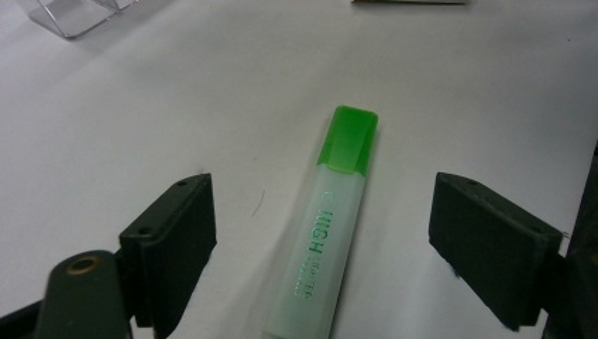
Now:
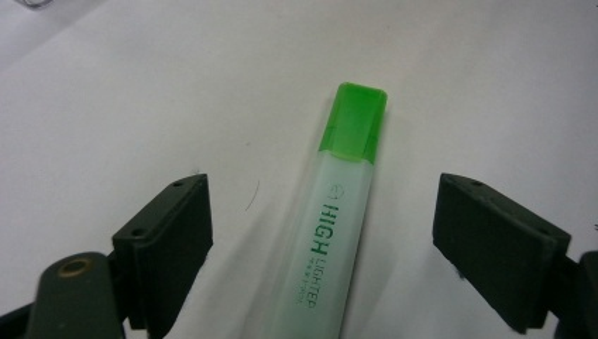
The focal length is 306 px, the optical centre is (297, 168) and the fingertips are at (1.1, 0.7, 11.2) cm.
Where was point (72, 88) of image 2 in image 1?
[101, 108]
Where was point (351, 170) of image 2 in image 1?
[345, 181]
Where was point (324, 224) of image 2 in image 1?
[320, 227]
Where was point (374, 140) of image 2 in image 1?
[366, 155]
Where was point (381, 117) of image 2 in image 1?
[373, 136]
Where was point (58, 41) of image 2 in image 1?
[90, 67]
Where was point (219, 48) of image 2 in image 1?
[231, 74]
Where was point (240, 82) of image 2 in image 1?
[249, 104]
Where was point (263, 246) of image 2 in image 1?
[266, 248]
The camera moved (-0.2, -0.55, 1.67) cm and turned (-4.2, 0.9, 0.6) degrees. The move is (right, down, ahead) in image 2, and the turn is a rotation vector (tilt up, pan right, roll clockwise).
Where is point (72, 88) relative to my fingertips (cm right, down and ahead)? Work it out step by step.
In image 1: (101, 108)
Lens distortion: small
With the camera's turn undone = (101, 108) rotated by (4.2, -0.9, -0.6) degrees = (90, 86)
Shift in x = 90 - 72 = 18 px
Pixels from centre = 90 - 297 = -207 px
Depth = (focal length * move right - pixels from centre * move ahead) / shift = (306 * (-0.2) - (-207) * 1.67) / 18 = (-61.2 - (-345.69)) / 18 = 284.49 / 18 = 15.8 cm
Right of the camera = (x - centre x) * depth / focal length = (72 - 297) * 15.8 / 306 = -11.6 cm
Down from the camera = (y - centre y) * depth / focal length = (88 - 168) * 15.8 / 306 = -4.1 cm
From the fingertips = (right, down, depth) - fingertips = (-11.6, -4.1, 15.8) - (1.1, 0.7, 11.2) = (-12.7, -4.8, 4.6) cm
Would the fingertips close on that exact spot? no
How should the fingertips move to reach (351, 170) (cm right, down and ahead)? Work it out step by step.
In image 1: (345, 181)
Lens distortion: small
With the camera's turn undone = (345, 181) rotated by (4.2, -0.9, -0.6) degrees = (340, 158)
Shift in y = 158 - 170 = -12 px
Pixels from centre = 158 - 168 = -10 px
Depth = (focal length * move down - pixels from centre * move ahead) / shift = (306 * (-0.55) - (-10) * 1.67) / (-12) = (-168.3 - (-16.7)) / (-12) = -151.6 / (-12) = 12.6 cm
Right of the camera = (x - centre x) * depth / focal length = (351 - 297) * 12.6 / 306 = 2.2 cm
Down from the camera = (y - centre y) * depth / focal length = (170 - 168) * 12.6 / 306 = 0.1 cm
From the fingertips = (right, down, depth) - fingertips = (2.2, 0.1, 12.6) - (1.1, 0.7, 11.2) = (1.1, -0.6, 1.4) cm
Would the fingertips close on that exact spot? maybe
